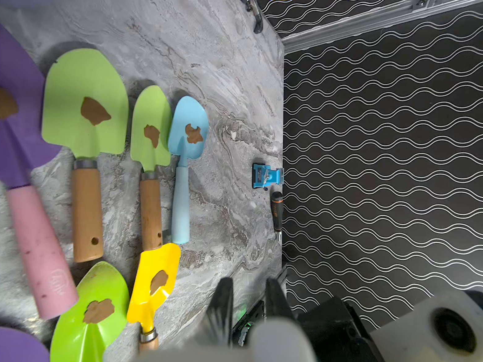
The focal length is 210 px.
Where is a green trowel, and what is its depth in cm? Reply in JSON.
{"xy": [151, 118], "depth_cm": 26.6}
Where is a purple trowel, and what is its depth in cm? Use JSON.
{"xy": [18, 348], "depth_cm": 16.7}
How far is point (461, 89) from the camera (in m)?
0.514
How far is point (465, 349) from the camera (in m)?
0.119
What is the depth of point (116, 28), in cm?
23.2
